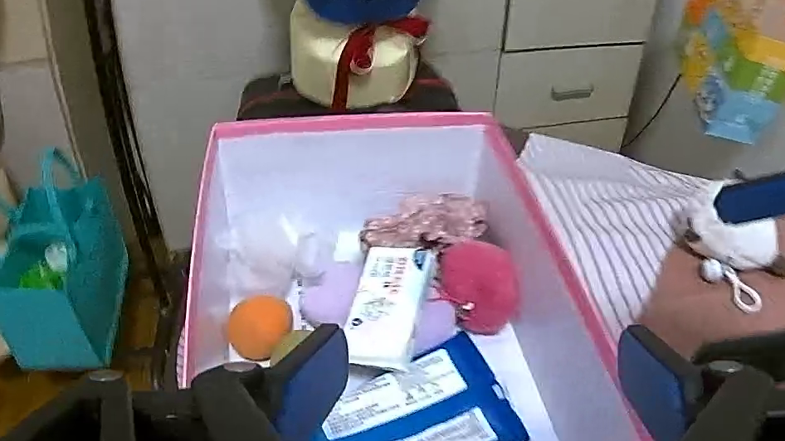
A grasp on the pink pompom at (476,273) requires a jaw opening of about 5.0 cm.
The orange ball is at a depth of 35.7 cm.
